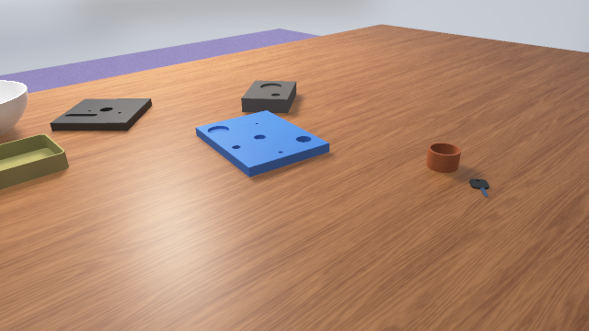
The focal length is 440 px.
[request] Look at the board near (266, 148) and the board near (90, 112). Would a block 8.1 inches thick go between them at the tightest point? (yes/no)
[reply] No
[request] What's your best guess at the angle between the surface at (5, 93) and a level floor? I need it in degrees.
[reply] 70 degrees
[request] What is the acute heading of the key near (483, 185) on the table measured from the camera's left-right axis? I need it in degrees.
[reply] 83 degrees
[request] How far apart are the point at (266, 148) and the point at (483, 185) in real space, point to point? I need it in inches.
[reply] 11.8 inches
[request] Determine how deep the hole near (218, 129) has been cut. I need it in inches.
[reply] 0.2 inches
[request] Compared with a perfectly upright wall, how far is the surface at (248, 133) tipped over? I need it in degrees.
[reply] 89 degrees
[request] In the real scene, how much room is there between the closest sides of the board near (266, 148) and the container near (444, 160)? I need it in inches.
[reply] 5.6 inches
